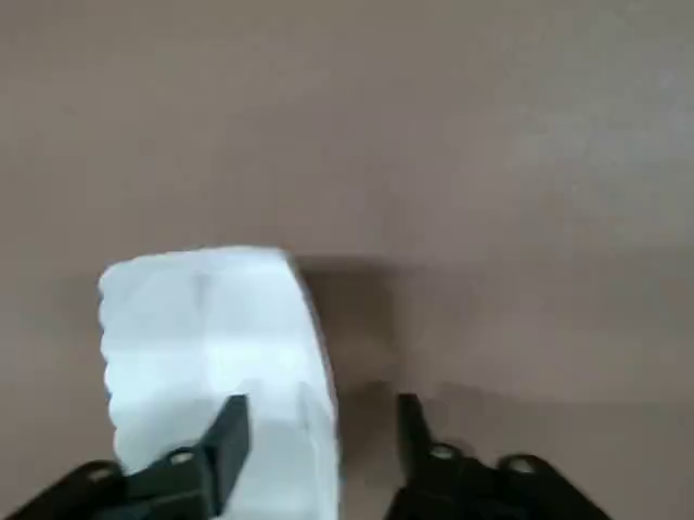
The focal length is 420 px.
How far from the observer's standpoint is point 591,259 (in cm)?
15.2

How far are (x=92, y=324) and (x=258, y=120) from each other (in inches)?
5.03

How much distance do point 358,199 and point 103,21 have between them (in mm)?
144

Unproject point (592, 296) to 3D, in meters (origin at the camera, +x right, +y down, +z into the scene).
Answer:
(0.090, 0.013, 0.153)

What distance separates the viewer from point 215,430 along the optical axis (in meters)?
0.122

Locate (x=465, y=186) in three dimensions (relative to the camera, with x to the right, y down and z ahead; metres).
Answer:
(0.045, -0.029, 0.160)

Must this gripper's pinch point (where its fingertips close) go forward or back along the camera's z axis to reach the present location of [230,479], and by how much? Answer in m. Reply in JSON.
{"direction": "back", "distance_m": 0.032}

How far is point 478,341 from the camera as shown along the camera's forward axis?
0.163 m

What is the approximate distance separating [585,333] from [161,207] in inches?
7.21

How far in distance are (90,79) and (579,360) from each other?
24.1 cm

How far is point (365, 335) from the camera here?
0.172m

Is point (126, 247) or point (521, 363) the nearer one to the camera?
point (521, 363)

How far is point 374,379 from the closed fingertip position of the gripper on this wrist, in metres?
0.026

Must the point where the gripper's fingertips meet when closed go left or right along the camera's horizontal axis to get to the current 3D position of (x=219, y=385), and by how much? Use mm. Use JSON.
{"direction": "left", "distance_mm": 43}

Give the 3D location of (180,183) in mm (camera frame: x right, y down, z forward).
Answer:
(-75, -35, 186)

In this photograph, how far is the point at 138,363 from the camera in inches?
6.73

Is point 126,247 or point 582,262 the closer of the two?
point 582,262

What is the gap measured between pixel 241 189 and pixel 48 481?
0.183m

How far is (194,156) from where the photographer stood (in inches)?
7.24

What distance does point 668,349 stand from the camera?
149mm

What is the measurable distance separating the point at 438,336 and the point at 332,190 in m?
0.073

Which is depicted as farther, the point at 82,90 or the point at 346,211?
the point at 82,90

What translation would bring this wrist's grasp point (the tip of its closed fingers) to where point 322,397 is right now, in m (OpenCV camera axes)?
(-0.001, -0.003, 0.004)

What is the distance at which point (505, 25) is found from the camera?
0.503ft

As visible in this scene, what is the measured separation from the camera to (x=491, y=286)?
0.160 m
